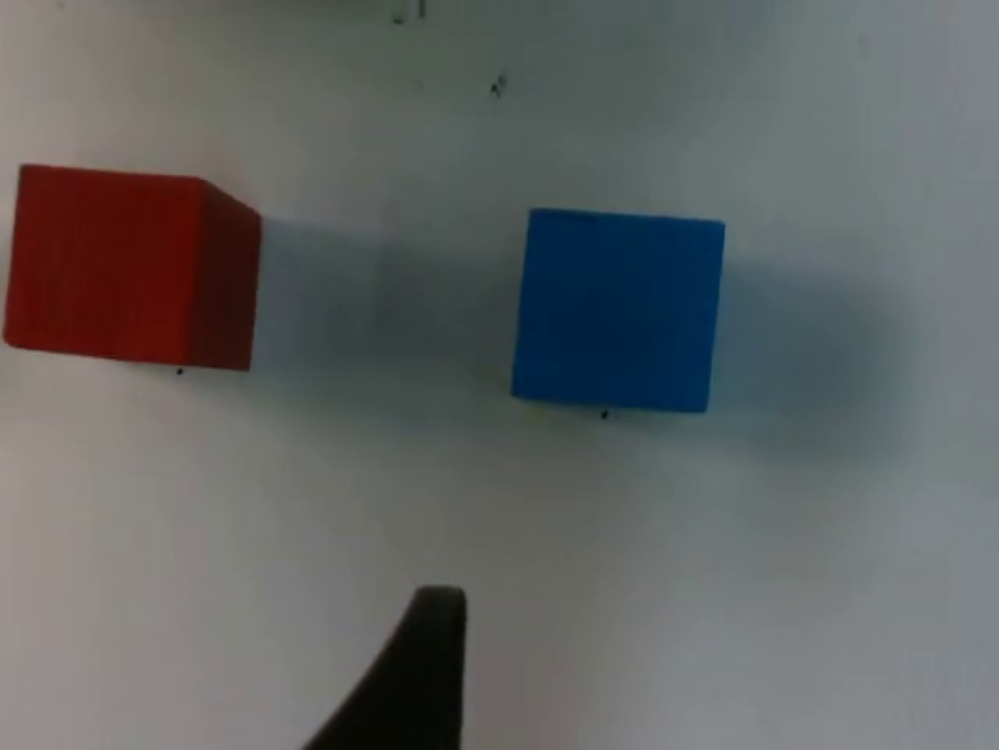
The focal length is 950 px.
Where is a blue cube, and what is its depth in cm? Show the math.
Position in the image: (618, 310)
Edge pixels: (521, 302), (717, 319)
Size in pixels = √((717 − 521)² + (319 − 302)²) = 197 px
Physical size ≈ 5.0 cm
Depth = focal length × physical size / size in pixels = 950 × 5.0 / 197 = 24.1 cm
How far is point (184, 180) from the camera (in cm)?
25.0
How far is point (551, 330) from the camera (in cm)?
24.2
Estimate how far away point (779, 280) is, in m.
0.29
